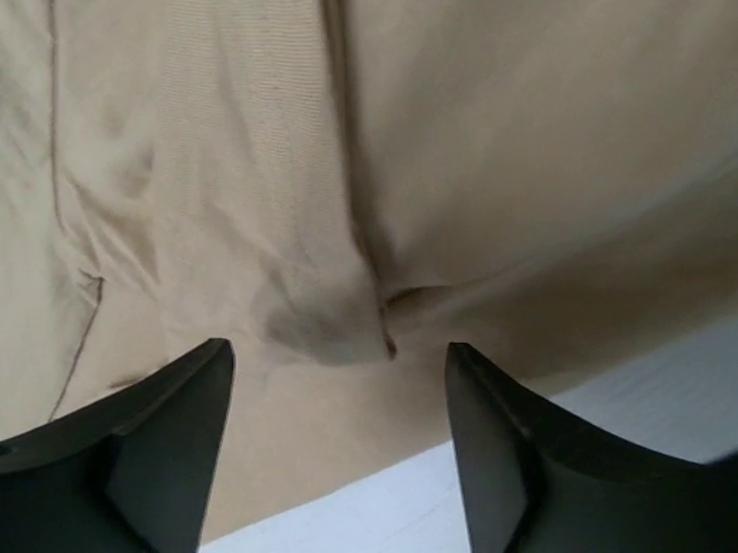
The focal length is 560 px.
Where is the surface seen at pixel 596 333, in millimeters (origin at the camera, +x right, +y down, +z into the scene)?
(60, 15, 147)

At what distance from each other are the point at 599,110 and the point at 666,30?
0.74 inches

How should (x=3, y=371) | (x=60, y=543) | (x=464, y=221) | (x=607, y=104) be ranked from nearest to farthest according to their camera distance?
1. (x=60, y=543)
2. (x=607, y=104)
3. (x=464, y=221)
4. (x=3, y=371)

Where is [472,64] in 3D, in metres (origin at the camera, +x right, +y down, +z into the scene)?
(0.024, -0.049, 0.129)

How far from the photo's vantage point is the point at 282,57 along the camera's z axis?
0.135 metres

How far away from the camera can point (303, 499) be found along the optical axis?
0.246 meters

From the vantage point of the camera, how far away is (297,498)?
248 mm

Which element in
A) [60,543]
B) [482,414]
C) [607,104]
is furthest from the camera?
[607,104]

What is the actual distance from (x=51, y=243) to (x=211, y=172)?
10.8 centimetres

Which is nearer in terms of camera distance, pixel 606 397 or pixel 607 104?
pixel 607 104

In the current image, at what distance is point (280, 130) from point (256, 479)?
0.176 m

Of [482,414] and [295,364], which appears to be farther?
[295,364]

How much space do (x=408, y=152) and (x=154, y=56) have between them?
8.1 centimetres

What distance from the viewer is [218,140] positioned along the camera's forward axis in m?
0.156

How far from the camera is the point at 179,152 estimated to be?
164mm

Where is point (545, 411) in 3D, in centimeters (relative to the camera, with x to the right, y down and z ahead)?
(3.0, 2.3, 9.4)

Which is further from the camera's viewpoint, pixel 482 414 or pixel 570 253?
pixel 570 253

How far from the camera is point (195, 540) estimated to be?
115mm

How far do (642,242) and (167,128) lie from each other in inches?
5.18

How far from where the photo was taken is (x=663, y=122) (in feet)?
0.384

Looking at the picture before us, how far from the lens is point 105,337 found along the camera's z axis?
0.248m

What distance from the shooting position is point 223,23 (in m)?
0.137

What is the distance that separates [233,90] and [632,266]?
109mm
